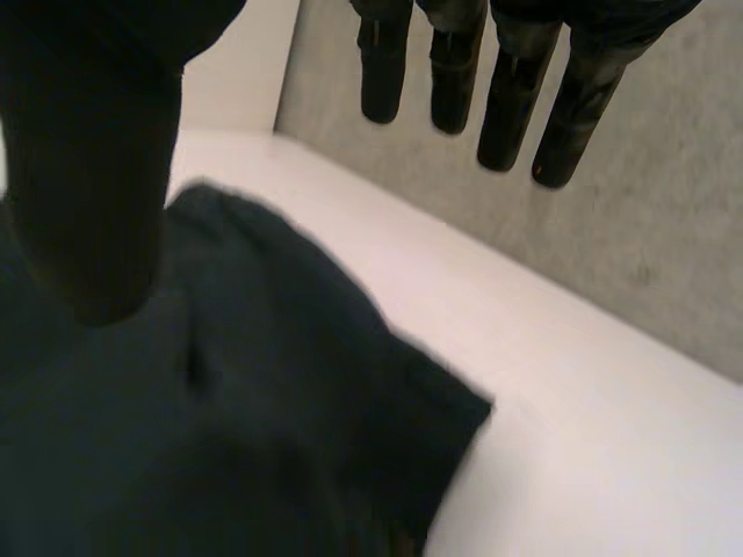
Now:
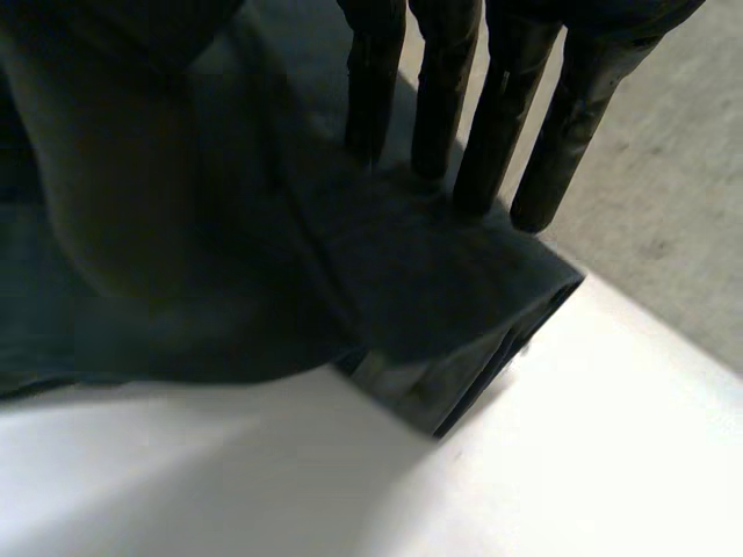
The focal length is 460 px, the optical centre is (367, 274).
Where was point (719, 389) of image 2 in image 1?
[715, 403]
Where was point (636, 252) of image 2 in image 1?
[626, 281]
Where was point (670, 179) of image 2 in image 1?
[644, 214]
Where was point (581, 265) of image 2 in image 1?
[580, 297]
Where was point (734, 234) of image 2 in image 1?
[709, 258]
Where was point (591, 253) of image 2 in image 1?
[587, 285]
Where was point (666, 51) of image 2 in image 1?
[620, 104]
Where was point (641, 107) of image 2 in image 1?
[607, 154]
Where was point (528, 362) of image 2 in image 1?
[524, 416]
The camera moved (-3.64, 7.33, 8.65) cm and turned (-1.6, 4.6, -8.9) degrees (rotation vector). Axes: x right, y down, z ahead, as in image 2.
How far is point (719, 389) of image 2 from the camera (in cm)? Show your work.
Same point in image 1: (715, 403)
Lens distortion: small
Corrected for the turn = (715, 403) rotated by (1.6, -4.6, 8.9) degrees = (636, 429)
Shift in x = 636 − 719 = -83 px
Pixels from centre = 636 − 367 = 269 px
Depth = (focal length × move right − pixels from centre × move ahead) ÷ shift = (460 × (-3.64) − 269 × 8.65) ÷ (-83) = (-1674.4 − 2326.85) ÷ (-83) = -4001.25 ÷ (-83) = 48.2 cm
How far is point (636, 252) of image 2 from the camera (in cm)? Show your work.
Same point in image 1: (626, 281)
Lens distortion: small
Corrected for the turn = (626, 281) rotated by (1.6, -4.6, 8.9) degrees = (576, 304)
Shift in x = 576 − 636 = -60 px
Pixels from centre = 576 − 367 = 209 px
Depth = (focal length × move right − pixels from centre × move ahead) ÷ shift = (460 × (-3.64) − 209 × 8.65) ÷ (-60) = (-1674.4 − 1807.85) ÷ (-60) = -3482.25 ÷ (-60) = 58.0 cm
